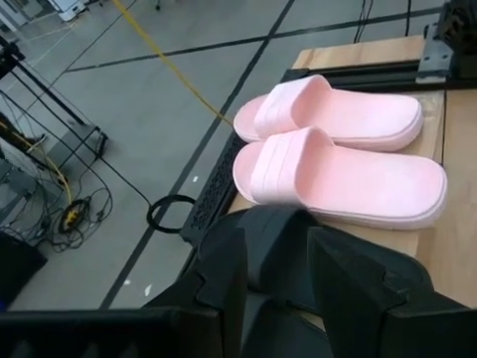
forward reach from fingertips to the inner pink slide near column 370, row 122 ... 0.288 meters.
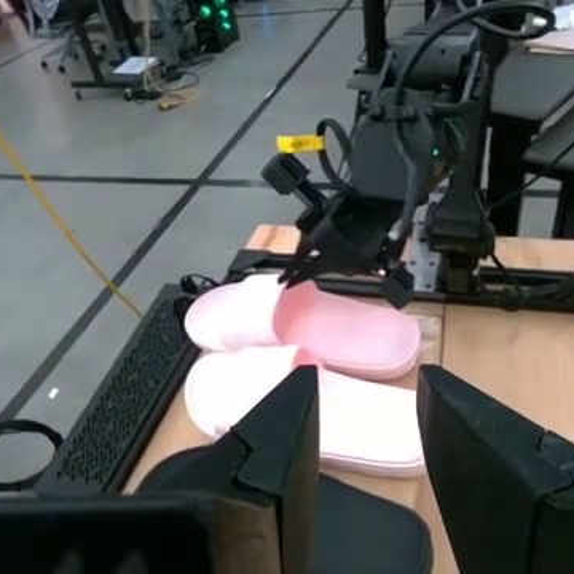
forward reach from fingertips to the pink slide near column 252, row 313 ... 0.389 meters.
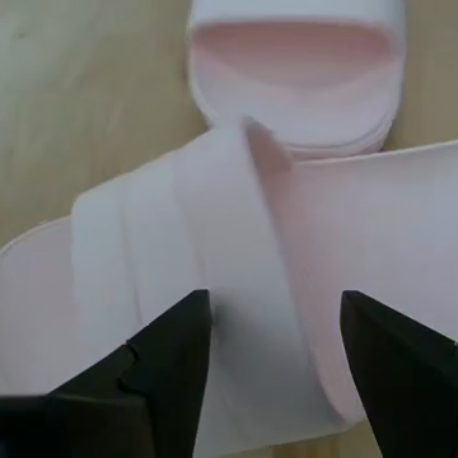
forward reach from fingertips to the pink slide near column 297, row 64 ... 0.120 meters.
